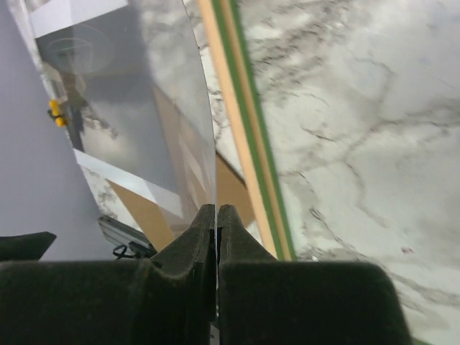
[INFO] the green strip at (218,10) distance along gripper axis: 0.142 m
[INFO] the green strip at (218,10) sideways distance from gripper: 0.003 m left
